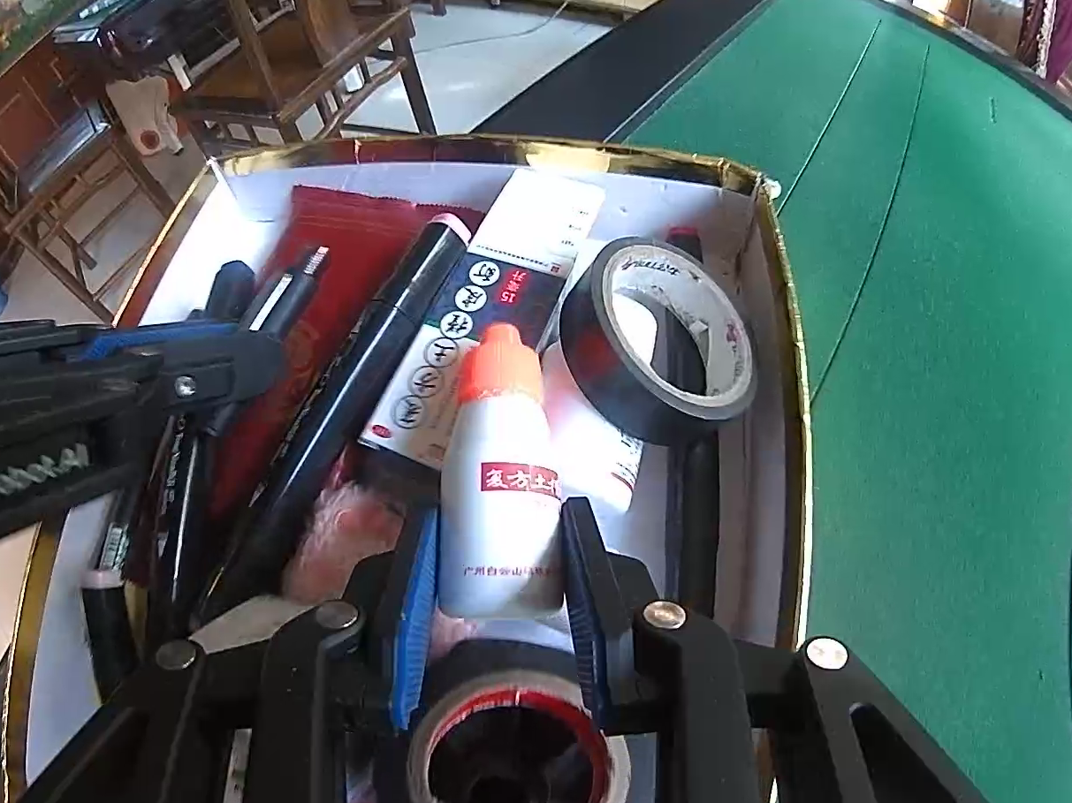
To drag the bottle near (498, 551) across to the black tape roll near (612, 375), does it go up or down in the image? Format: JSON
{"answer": "up"}
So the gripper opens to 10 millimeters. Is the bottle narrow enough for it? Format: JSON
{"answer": false}
